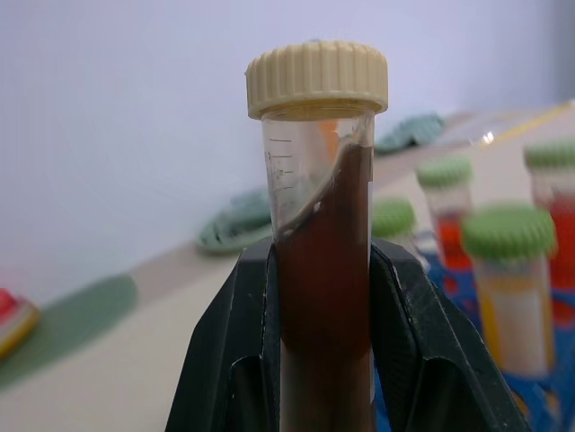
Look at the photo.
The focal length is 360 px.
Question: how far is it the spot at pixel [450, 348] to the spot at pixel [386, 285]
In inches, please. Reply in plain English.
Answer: The Euclidean distance from the spot at pixel [450, 348] to the spot at pixel [386, 285] measures 0.7 in.

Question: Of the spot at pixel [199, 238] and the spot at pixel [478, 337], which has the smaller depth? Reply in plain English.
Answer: Of the spot at pixel [199, 238] and the spot at pixel [478, 337], nearest the camera position is the spot at pixel [478, 337].

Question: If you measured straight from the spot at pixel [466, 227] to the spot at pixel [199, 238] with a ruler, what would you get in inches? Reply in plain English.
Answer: The actual distance between the spot at pixel [466, 227] and the spot at pixel [199, 238] is close to 20.0 in.

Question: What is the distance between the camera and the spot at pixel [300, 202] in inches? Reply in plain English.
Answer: Looking through the camera, the spot at pixel [300, 202] is about 3.0 in away.

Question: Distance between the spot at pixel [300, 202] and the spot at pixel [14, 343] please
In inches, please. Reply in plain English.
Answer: Going straight from the spot at pixel [300, 202] to the spot at pixel [14, 343] covers 25.4 in.

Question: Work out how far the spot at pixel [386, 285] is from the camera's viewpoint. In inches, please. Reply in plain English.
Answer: The estimated depth of the spot at pixel [386, 285] from the camera is 2.8 in.

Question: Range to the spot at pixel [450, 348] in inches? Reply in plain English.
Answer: The depth of the spot at pixel [450, 348] is 2.3 in.

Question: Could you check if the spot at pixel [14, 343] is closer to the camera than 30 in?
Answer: yes

